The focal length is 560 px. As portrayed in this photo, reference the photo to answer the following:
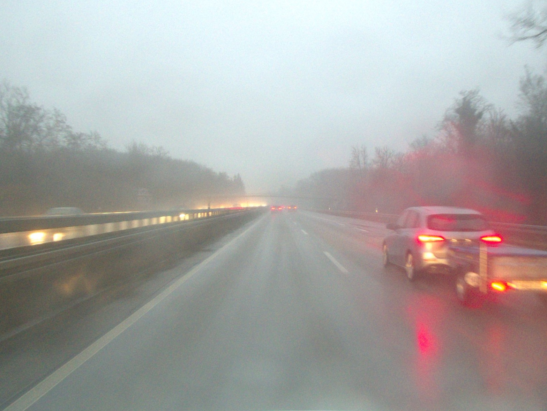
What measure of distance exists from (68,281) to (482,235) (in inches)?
286

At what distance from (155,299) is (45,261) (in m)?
1.76

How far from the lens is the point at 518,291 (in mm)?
7106

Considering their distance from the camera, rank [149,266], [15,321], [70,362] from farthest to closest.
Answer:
[149,266]
[15,321]
[70,362]

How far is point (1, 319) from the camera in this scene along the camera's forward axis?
21.0 ft

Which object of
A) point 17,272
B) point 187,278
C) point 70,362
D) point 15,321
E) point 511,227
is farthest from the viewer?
point 187,278

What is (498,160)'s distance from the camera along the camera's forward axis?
32.4 ft

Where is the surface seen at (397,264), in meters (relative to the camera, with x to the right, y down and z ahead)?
(2.97, 1.35, 13.45)

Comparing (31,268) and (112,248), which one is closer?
(31,268)

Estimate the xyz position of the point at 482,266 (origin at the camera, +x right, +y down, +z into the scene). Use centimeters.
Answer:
(373, 103, 992)

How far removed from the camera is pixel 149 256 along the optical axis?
42.6ft

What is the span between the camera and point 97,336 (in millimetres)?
6426

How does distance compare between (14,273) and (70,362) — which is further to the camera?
(14,273)

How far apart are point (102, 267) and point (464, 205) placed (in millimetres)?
7329

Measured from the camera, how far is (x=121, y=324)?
725 cm

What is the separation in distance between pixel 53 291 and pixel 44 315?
78 cm

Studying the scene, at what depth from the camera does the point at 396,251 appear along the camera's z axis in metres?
13.4

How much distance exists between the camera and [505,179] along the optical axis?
9958 mm

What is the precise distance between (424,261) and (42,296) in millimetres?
6406

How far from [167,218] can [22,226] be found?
1265 centimetres

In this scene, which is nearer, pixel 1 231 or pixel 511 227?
pixel 1 231

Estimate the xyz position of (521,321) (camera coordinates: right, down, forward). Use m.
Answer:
(3.12, 1.38, 7.00)

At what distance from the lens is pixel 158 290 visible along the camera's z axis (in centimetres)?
1015
